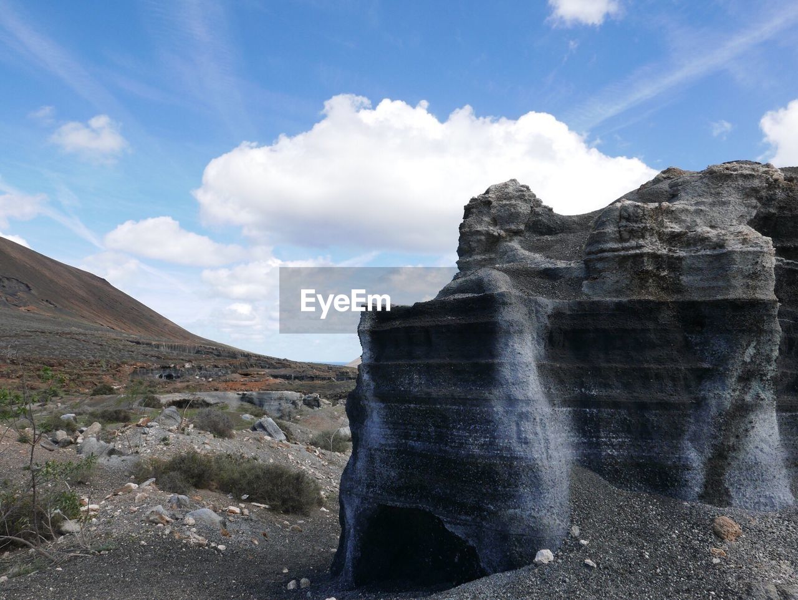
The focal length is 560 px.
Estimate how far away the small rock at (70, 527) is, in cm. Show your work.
Opposite edges: (57, 527), (81, 525)
True span ≈ 36.9 cm
Apparent span = sqrt((81 - 57)^2 + (527 - 525)^2) = 24 px
Distance from the camera = focal length * true span / apparent span = 560 * 36.9 / 24 = 861.0 cm
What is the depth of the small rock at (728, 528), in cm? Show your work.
Opposite edges: (713, 519), (739, 537)
True span ≈ 29.4 cm
Apparent span = sqrt((739 - 713)^2 + (537 - 519)^2) = 32 px
Distance from the camera = focal length * true span / apparent span = 560 * 29.4 / 32 = 514.5 cm
